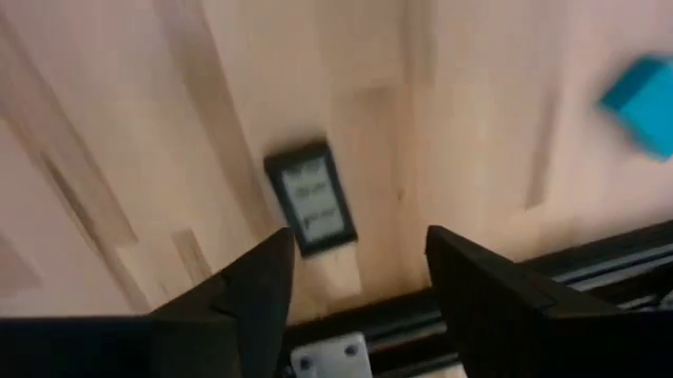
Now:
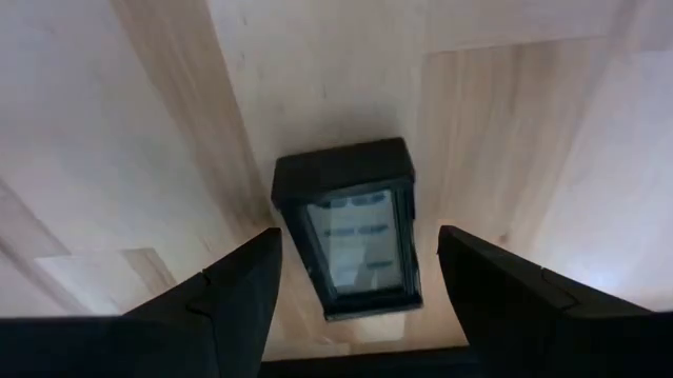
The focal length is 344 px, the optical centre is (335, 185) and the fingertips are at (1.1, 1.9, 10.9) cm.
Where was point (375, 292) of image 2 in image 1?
[328, 233]
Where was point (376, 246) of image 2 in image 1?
[323, 197]
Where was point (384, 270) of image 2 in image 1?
[331, 215]
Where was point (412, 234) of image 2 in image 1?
[341, 187]
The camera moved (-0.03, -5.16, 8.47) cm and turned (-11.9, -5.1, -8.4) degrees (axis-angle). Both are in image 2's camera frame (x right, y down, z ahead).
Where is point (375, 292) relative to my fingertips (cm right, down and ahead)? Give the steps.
In image 1: (328, 233)
Lens distortion: small
Without the rotation = (328, 233) rotated by (11.9, 5.1, 8.4) degrees = (357, 162)
Parallax in y = 162 − 292 = -130 px
Pixels from centre = 162 − 185 = -23 px
Depth = (focal length × move down − pixels from centre × move ahead) ÷ parallax = (344 × (-5.16) − (-23) × 8.47) ÷ (-130) = (-1775.04 − (-194.81)) ÷ (-130) = -1580.23 ÷ (-130) = 12.2 cm
Right of the camera = (x − centre x) × depth ÷ focal length = (375 − 335) × 12.2 ÷ 344 = 1.4 cm
Down from the camera = (y − centre y) × depth ÷ focal length = (292 − 185) × 12.2 ÷ 344 = 3.8 cm
Offset = (right, down, depth) − fingertips = (1.4, 3.8, 12.2) − (1.1, 1.9, 10.9) = (0.3, 1.9, 1.3) cm
Between the fingers? no
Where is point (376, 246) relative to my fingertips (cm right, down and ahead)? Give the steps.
In image 1: (323, 197)
Lens distortion: small
Without the rotation = (323, 197) rotated by (11.9, 5.1, 8.4) degrees = (357, 125)
Parallax in y = 125 − 246 = -121 px
Pixels from centre = 125 − 185 = -60 px
Depth = (focal length × move down − pixels from centre × move ahead) ÷ parallax = (344 × (-5.16) − (-60) × 8.47) ÷ (-121) = (-1775.04 − (-508.2)) ÷ (-121) = -1266.84 ÷ (-121) = 10.5 cm
Right of the camera = (x − centre x) × depth ÷ focal length = (376 − 335) × 10.5 ÷ 344 = 1.3 cm
Down from the camera = (y − centre y) × depth ÷ focal length = (246 − 185) × 10.5 ÷ 344 = 1.9 cm
Offset = (right, down, depth) − fingertips = (1.3, 1.9, 10.5) − (1.1, 1.9, 10.9) = (0.2, 0.0, -0.4) cm
Between the fingers? yes
